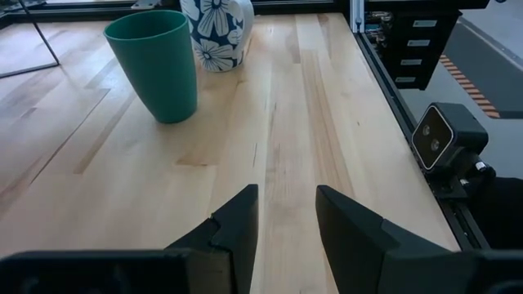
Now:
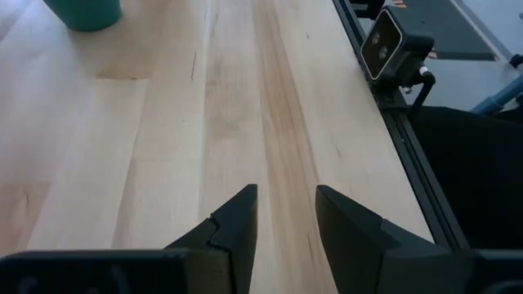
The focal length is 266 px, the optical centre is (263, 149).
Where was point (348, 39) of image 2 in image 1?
[399, 126]
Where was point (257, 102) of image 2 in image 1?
[312, 189]
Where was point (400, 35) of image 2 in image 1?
[451, 131]
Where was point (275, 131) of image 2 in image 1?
hidden
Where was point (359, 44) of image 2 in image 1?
[411, 132]
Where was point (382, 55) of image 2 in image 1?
[435, 147]
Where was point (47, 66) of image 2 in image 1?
[139, 154]
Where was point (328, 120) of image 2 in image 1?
[383, 209]
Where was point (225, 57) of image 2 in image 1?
[282, 145]
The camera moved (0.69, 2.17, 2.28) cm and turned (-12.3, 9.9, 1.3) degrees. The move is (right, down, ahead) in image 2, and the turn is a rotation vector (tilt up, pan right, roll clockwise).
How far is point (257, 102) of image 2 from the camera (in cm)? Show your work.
Same point in image 1: (312, 189)
Lens distortion: small
With the camera's turn undone = (312, 189) rotated by (12.3, -9.9, -1.3) degrees = (265, 131)
Disparity in y = 131 - 102 = 29 px
Pixels from centre = 131 - 149 = -18 px
Depth = (focal length · move down - pixels from centre · move ahead) / disparity = (266 · 2.17 - (-18) · 2.28) / 29 = (577.22 - (-41.04)) / 29 = 618.26 / 29 = 21.3 cm
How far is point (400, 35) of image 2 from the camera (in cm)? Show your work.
Same point in image 1: (451, 131)
Lens distortion: small
With the camera's turn undone = (451, 131) rotated by (12.3, -9.9, -1.3) degrees = (393, 73)
Disparity in y = 73 - 35 = 38 px
Pixels from centre = 73 - 149 = -76 px
Depth = (focal length · move down - pixels from centre · move ahead) / disparity = (266 · 2.17 - (-76) · 2.28) / 38 = (577.22 - (-173.28)) / 38 = 750.5 / 38 = 19.8 cm
